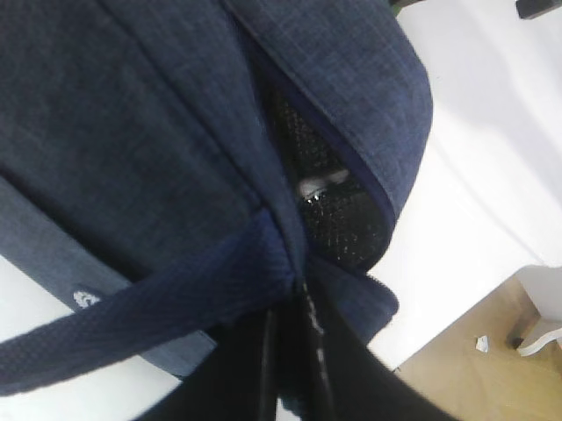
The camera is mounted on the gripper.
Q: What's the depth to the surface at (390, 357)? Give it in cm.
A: 29.5
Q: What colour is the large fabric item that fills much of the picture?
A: It is dark navy blue.
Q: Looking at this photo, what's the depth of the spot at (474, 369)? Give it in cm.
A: 128.0
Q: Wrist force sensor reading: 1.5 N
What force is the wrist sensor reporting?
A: 1.5 N
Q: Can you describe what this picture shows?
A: A close-up view of a dark blue fabric item, which looks like a bag, lying partly open on a white surface, with a tan area at the lower right.
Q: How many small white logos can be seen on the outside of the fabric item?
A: There is one small white logo.
